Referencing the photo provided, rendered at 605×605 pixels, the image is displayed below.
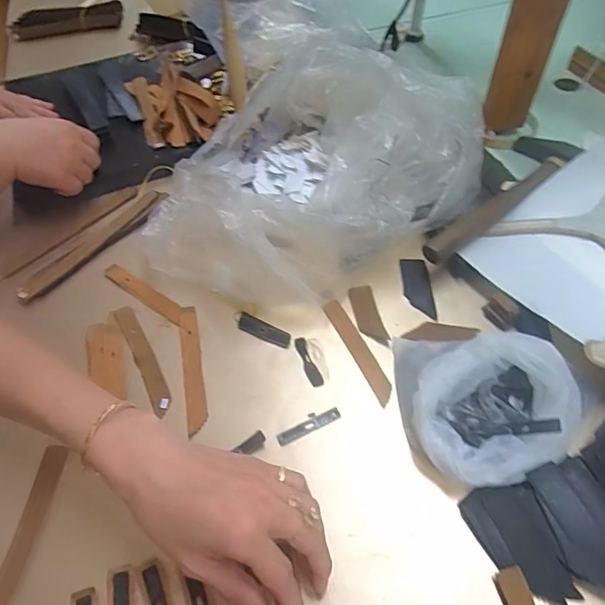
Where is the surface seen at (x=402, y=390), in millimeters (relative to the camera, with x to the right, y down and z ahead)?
(81, 71, 379)

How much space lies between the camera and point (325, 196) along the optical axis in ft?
1.477

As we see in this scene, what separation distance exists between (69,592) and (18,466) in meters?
0.115

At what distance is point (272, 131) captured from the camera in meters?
0.576

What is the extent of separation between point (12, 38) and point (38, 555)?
861 mm

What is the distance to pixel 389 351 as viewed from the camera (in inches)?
16.27

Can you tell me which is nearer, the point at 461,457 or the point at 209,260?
the point at 461,457

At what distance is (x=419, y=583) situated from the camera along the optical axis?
1.004 ft

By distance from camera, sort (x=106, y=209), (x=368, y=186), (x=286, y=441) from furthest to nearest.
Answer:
1. (x=106, y=209)
2. (x=368, y=186)
3. (x=286, y=441)

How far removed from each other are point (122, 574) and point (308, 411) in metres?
0.170

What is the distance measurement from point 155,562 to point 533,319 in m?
0.350

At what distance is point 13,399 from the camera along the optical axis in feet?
1.022

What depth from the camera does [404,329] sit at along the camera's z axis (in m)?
0.425

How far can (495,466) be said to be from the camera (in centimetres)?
32.2

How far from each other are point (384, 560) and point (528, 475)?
0.375 ft

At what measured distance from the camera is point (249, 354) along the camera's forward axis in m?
0.421

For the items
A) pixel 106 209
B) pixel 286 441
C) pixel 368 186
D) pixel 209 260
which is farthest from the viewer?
pixel 106 209

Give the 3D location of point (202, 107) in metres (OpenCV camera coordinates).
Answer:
(-0.124, -0.243, 0.587)

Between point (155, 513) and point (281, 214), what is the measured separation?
10.62 inches

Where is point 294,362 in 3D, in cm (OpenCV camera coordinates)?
(-0.7, 5.2, 41.3)

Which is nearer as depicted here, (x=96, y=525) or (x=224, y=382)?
(x=96, y=525)

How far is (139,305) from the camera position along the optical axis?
460mm
